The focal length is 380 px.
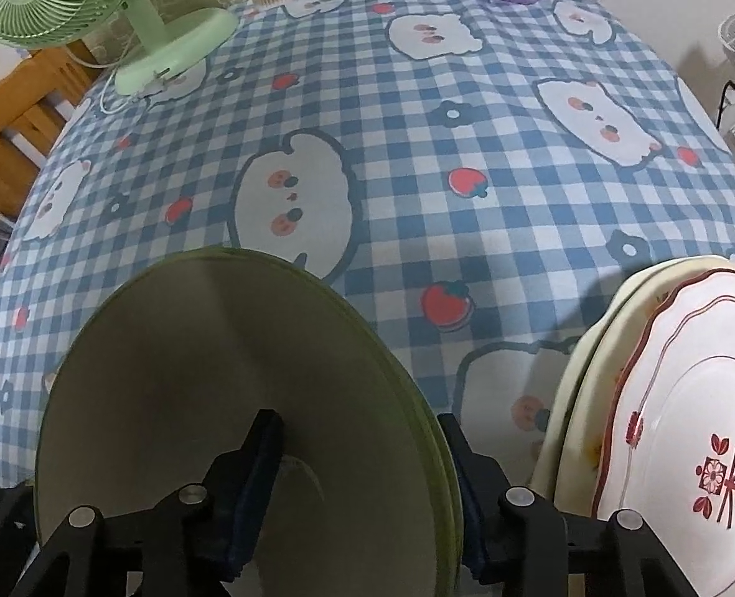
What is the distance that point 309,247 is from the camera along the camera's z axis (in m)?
0.205

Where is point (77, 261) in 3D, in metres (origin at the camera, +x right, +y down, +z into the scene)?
(-0.227, -0.034, 0.238)

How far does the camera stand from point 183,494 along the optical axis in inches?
2.73

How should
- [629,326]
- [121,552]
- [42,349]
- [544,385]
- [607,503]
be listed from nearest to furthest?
[121,552] < [607,503] < [629,326] < [544,385] < [42,349]

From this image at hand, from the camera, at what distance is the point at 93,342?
9.8 cm

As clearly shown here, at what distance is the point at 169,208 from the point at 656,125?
14.67 inches

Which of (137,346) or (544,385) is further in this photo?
(544,385)

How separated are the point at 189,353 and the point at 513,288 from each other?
0.479 ft

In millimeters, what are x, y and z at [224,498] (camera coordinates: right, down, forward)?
(-32, 44, 73)

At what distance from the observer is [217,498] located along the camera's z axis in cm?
7.2

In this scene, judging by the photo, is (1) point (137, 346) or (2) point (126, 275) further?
(2) point (126, 275)

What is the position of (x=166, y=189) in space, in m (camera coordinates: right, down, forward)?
(-0.147, -0.082, 0.247)

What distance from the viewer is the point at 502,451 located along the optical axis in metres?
0.149

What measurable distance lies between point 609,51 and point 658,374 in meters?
0.333

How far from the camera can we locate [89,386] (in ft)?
0.324

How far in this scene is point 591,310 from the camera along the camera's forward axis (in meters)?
0.167

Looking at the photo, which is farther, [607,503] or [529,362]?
[529,362]

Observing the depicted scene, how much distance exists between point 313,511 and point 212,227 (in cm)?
17.8

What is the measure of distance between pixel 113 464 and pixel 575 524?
140mm

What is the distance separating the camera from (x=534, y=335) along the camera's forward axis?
0.168 m

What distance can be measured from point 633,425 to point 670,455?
0.045 metres

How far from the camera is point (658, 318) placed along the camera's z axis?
0.107m

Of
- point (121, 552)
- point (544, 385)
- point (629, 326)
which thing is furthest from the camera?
point (544, 385)
